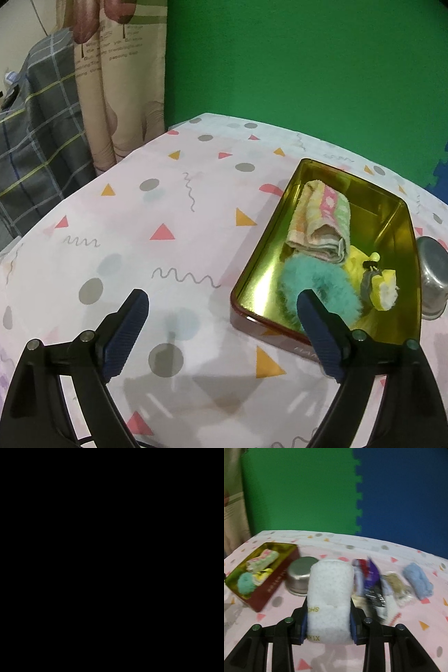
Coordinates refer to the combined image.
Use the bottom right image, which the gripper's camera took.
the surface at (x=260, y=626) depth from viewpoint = 0.06 meters
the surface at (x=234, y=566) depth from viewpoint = 0.34 meters
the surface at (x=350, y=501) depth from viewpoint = 0.42 meters
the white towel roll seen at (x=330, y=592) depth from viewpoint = 0.09 meters
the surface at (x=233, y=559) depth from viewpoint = 0.39 meters
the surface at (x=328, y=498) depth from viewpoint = 0.44 meters
